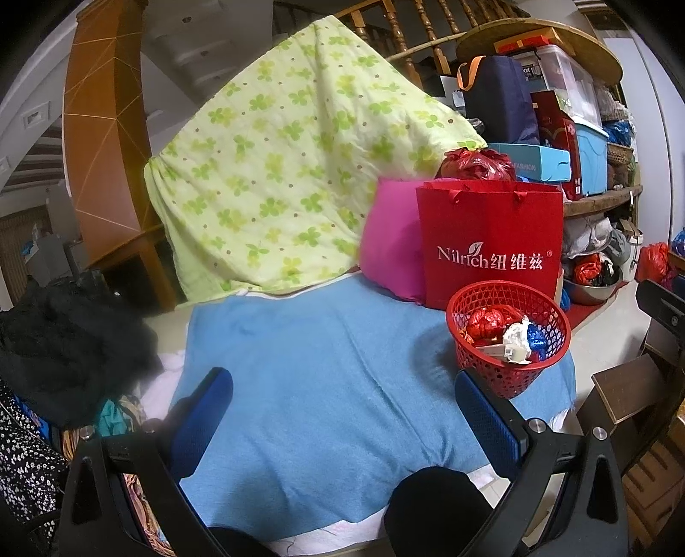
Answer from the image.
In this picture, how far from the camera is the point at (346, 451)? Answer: 37.9 centimetres or so.
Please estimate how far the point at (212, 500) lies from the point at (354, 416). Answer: Close to 31.6 centimetres.
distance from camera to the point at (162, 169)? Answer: Somewhere near 95.2 centimetres.
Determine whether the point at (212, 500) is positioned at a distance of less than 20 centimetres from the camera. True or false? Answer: False.
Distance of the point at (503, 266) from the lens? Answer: That's 48.5 centimetres.
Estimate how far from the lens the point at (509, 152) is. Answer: 62.5 centimetres, roughly.
